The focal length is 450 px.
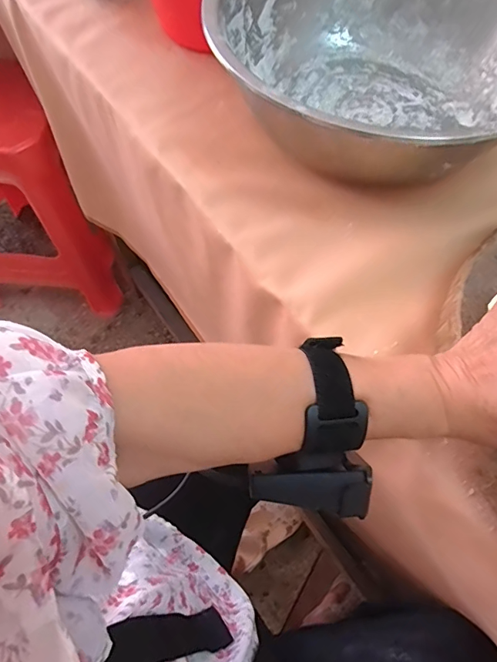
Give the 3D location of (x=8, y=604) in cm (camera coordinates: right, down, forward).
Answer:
(-8.0, 9.2, 15.0)

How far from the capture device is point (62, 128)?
0.793 m

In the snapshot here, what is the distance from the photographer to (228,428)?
0.723 feet

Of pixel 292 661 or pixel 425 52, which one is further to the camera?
pixel 425 52

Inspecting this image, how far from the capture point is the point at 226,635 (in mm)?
330

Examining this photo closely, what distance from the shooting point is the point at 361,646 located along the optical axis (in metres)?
0.433

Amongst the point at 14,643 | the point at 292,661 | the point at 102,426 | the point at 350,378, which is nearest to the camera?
the point at 14,643

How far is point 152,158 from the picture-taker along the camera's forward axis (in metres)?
0.491

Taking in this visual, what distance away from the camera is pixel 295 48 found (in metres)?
0.551

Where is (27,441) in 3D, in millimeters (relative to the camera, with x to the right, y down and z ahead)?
(-80, 40, 164)

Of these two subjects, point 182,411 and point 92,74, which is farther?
point 92,74

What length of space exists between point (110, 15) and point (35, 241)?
884mm

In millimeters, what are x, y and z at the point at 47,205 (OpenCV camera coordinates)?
(-408, -254, 940)

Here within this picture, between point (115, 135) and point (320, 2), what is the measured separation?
0.290m

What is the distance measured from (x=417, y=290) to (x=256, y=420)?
23.4 cm

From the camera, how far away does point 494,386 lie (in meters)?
0.240

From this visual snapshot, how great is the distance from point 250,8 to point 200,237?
25.7cm

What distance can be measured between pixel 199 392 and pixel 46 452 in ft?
0.236

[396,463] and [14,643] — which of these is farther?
[396,463]

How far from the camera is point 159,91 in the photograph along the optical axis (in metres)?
0.532

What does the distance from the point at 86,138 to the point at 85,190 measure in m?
0.147

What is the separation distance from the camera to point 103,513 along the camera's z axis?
0.178m

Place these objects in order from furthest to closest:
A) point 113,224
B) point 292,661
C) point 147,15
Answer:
1. point 113,224
2. point 147,15
3. point 292,661
